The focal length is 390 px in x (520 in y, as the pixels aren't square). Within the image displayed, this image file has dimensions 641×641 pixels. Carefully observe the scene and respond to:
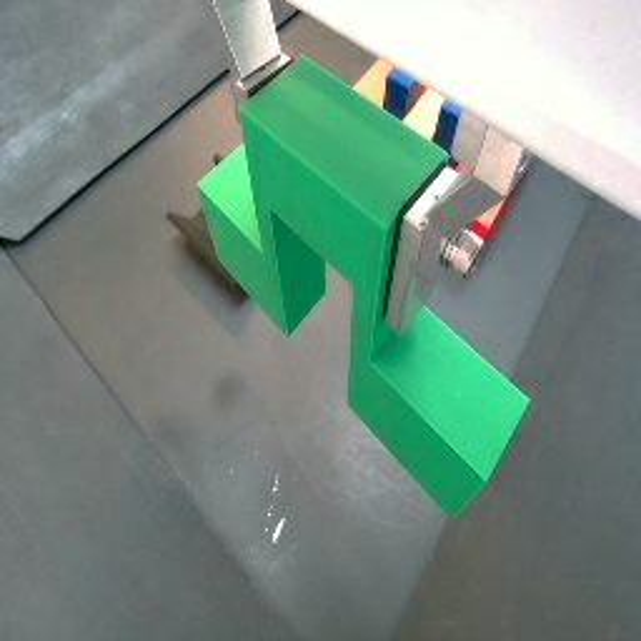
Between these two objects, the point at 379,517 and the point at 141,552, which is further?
the point at 379,517

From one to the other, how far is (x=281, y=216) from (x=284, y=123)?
0.03 metres

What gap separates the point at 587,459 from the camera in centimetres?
30.0

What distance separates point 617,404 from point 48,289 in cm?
59.1

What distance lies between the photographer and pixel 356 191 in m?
0.11

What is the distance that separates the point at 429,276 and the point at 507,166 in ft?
0.12

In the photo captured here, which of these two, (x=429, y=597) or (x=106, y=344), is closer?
(x=429, y=597)

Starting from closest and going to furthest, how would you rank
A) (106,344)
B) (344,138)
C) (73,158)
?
(344,138) → (106,344) → (73,158)

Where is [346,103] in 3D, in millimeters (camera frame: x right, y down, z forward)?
(11, -53, 126)

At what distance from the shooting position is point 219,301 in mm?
456

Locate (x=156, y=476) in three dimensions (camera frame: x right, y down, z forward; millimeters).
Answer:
(-144, 108, 356)

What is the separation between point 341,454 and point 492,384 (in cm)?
25.5

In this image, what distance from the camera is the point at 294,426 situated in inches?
15.54

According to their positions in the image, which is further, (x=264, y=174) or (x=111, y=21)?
(x=111, y=21)

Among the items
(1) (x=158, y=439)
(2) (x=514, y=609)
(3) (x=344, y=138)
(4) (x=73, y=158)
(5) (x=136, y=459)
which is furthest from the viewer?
(4) (x=73, y=158)

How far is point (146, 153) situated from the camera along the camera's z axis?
561 mm

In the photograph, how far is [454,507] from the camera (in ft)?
0.52

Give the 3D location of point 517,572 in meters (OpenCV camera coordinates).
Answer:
(0.149, 0.138, 0.283)

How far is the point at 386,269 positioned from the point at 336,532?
0.925ft

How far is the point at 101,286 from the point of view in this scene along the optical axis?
467 mm

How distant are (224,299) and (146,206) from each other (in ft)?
0.54

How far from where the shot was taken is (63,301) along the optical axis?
18.10 inches

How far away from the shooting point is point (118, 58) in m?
0.55
